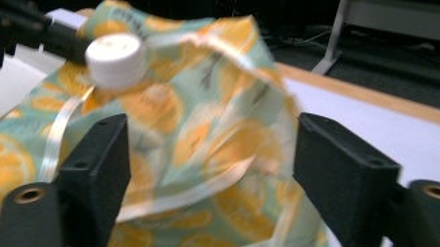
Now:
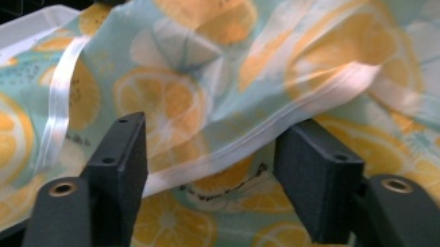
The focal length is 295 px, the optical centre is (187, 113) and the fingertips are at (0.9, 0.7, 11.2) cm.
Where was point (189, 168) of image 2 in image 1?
[138, 208]
